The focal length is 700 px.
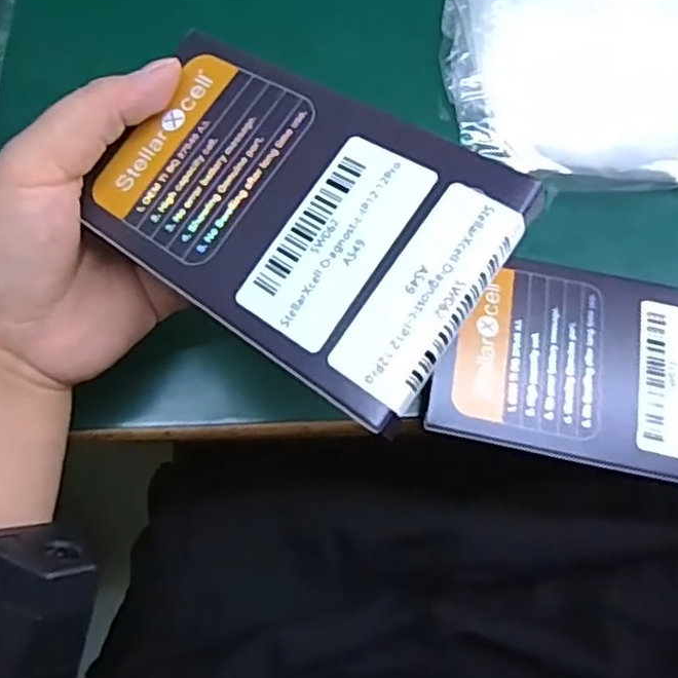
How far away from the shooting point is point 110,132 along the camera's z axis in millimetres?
209

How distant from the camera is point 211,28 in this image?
1.119ft

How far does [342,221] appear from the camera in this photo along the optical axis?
19.4 cm

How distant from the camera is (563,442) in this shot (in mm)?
281

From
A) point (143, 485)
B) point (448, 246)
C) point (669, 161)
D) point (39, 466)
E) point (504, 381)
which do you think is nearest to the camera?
point (448, 246)

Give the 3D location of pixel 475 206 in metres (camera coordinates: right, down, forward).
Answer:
(0.035, -0.036, 0.185)

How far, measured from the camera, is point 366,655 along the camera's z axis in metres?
0.352

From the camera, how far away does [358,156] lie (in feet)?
0.651

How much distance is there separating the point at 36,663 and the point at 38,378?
0.081 m

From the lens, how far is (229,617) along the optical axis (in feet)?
1.226

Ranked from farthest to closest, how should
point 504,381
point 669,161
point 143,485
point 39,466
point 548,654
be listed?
point 143,485, point 548,654, point 669,161, point 504,381, point 39,466

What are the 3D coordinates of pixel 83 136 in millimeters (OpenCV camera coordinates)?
(-79, -63, 204)

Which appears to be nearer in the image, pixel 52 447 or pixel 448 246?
pixel 448 246

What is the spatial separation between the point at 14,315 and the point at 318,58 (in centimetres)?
21.1

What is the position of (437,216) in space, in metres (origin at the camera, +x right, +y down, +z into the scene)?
(0.026, -0.034, 0.187)

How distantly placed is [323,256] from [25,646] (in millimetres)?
129

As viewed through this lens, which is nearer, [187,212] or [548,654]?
[187,212]

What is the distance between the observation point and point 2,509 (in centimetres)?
21.9

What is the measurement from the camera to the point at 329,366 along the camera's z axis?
0.603 ft

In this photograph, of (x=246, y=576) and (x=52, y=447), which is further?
(x=246, y=576)

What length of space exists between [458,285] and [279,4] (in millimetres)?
242

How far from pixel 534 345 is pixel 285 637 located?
18.9 centimetres

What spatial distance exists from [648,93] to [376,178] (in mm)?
202
